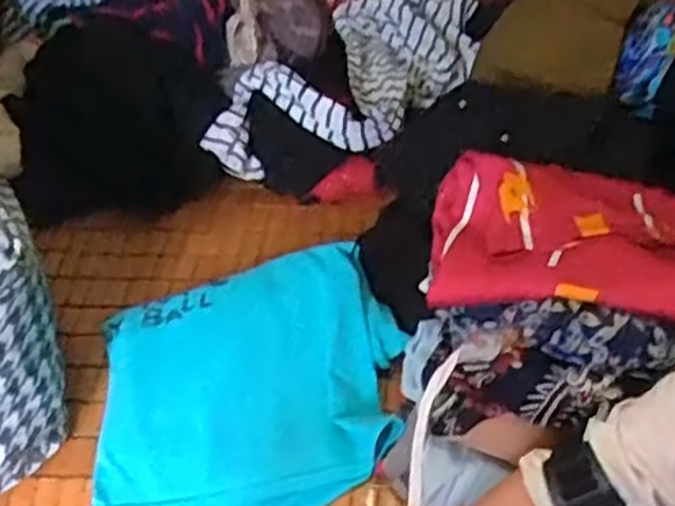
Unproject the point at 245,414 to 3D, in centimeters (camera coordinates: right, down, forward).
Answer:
(-7.3, 13.1, 68.8)

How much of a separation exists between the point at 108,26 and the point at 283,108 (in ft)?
0.776

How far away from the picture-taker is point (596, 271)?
55.4cm

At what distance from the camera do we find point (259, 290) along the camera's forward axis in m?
0.738

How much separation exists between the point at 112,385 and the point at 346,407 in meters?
0.203

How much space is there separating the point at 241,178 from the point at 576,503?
53.4 centimetres

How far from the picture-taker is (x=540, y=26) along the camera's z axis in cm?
82.8

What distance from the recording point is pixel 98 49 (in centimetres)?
95.9

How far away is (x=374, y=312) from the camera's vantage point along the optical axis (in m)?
0.728

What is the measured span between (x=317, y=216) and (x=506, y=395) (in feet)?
1.225

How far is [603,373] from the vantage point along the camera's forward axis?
545 mm

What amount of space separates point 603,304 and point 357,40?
0.559 metres

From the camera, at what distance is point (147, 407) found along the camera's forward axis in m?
0.696

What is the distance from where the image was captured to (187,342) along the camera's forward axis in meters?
0.724

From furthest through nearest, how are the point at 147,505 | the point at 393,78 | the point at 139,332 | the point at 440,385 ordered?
the point at 393,78
the point at 139,332
the point at 147,505
the point at 440,385

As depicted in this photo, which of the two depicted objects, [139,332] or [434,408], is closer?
[434,408]

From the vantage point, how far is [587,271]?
0.552 metres

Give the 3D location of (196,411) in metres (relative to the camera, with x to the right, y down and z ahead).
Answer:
(-0.113, 0.129, 0.692)

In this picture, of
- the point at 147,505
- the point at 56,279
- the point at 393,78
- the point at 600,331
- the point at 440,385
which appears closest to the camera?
the point at 600,331

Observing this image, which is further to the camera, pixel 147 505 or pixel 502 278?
pixel 147 505

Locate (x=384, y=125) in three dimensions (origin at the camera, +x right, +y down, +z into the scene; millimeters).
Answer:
(50, -130, 877)

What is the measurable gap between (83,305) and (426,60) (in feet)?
1.512

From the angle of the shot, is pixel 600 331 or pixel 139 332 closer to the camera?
pixel 600 331
